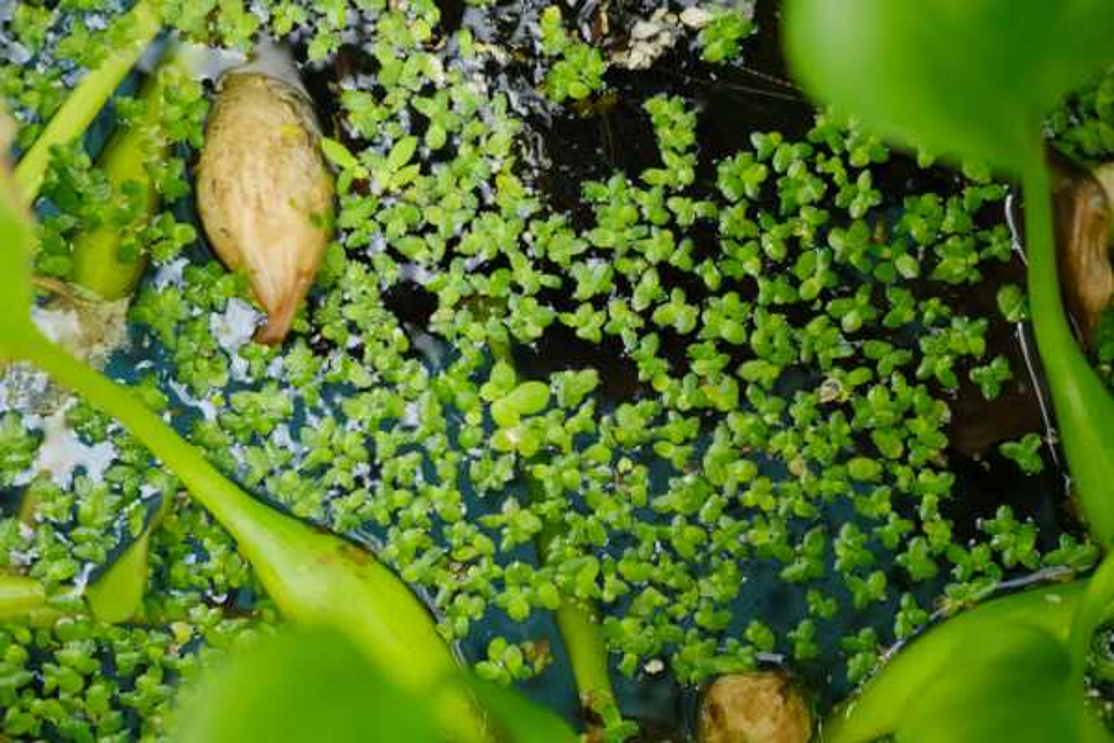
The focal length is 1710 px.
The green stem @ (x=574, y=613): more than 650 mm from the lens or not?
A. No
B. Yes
A. No

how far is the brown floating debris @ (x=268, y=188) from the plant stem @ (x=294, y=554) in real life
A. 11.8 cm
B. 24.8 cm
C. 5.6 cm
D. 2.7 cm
C. 5.6 cm

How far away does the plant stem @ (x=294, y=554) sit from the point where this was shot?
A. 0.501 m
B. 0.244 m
B. 0.244 m

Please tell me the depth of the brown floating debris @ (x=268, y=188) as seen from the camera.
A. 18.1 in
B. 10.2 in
B. 10.2 in

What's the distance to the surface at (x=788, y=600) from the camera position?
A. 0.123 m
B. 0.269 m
B. 0.269 m

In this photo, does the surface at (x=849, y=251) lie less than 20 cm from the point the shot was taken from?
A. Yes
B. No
B. No

